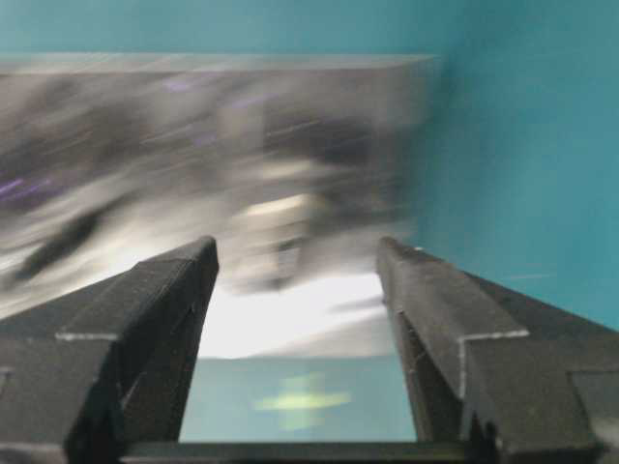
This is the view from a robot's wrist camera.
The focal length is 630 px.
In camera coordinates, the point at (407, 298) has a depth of 138 mm.
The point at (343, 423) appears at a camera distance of 259 mm.
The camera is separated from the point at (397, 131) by 199 mm.
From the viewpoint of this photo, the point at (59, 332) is 92 mm away.
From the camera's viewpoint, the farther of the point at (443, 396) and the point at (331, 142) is the point at (331, 142).
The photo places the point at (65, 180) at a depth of 201 mm.
